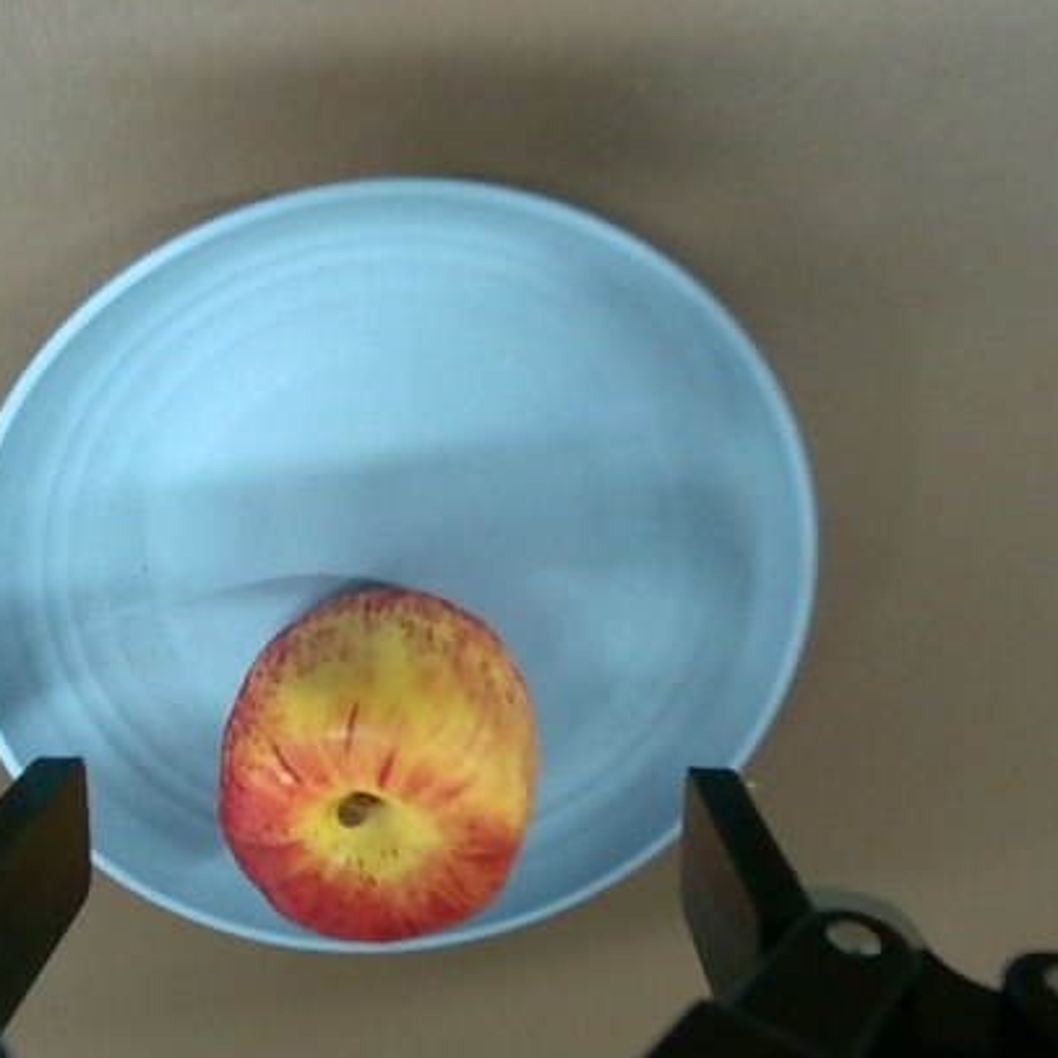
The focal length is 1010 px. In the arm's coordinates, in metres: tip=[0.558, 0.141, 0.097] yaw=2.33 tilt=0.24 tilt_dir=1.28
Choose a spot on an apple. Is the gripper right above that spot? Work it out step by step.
Apple: pixel (376, 785)
Where the gripper would land: (373, 683)
Offset right in the picture ≈ -0.001 m
Offset up in the picture ≈ -0.020 m
Picture right, in the arm's axes = (cos(yaw), sin(yaw)) = (cos(2.33), sin(2.33)) = (-0.688, 0.725)
Picture up, in the arm's axes = (-sin(yaw), cos(yaw)) = (-0.725, -0.688)
Move = offset right * picture right + offset up * picture up = -0.001 * (-0.688, 0.725) + (-0.020) * (-0.725, -0.688) = (0.015, 0.013) m
Target = tip + move = (0.558, 0.141) + (0.015, 0.013) = (0.573, 0.154) m
Length of the move = sqrt(0.015^2 + 0.013^2) = 0.01985 m
Lined up (within 0.02 m)? 0.01985 < 0.02, so yes
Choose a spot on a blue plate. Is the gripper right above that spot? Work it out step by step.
Blue plate: pixel (457, 392)
Where the gripper would land: (373, 683)
Offset right in the picture ≈ 0.025 m
Offset up in the picture ≈ 0.048 m
Picture right, in the arm's axes = (cos(yaw), sin(yaw)) = (cos(2.33), sin(2.33)) = (-0.688, 0.725)
Picture up, in the arm's axes = (-sin(yaw), cos(yaw)) = (-0.725, -0.688)
Move = offset right * picture right + offset up * picture up = 0.025 * (-0.688, 0.725) + 0.048 * (-0.725, -0.688) = (-0.052, -0.015) m
Target = tip + move = (0.558, 0.141) + (-0.052, -0.015) = (0.506, 0.126) m
Length of the move = sqrt((-0.052)^2 + (-0.015)^2) = 0.054 m
Lined up (within 0.02 m)? 0.054 >= 0.02, so no
